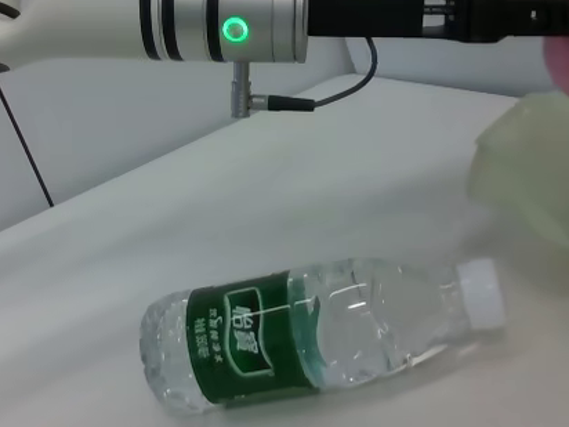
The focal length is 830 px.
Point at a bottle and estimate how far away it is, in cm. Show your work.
Pixel: (315, 332)
Edge pixels: (143, 359), (500, 296)
Size in pixels = √((500 - 143)² + (359 - 296)²) = 363 px
True size ≈ 17.6 cm
Distance from the camera = focal length · true size / size in pixels = 830 · 17.6 / 363 = 40.2 cm
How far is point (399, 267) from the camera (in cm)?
40.9
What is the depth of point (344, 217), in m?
0.598
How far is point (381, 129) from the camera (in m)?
0.738
